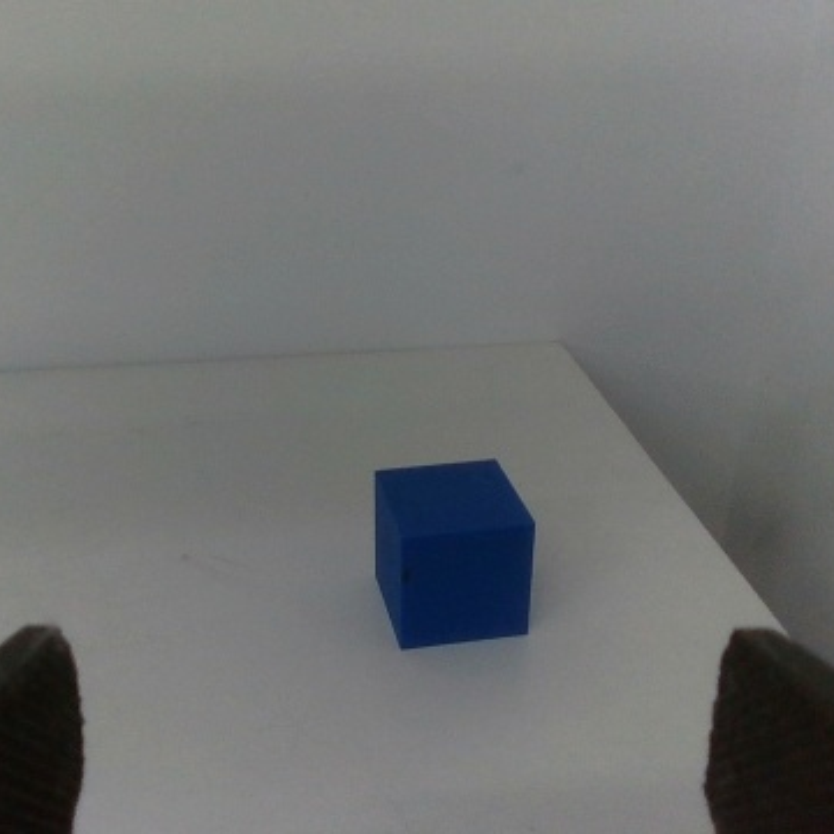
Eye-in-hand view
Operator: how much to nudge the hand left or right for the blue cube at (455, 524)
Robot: 3.2 cm right
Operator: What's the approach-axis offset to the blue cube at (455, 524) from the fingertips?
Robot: 24.5 cm
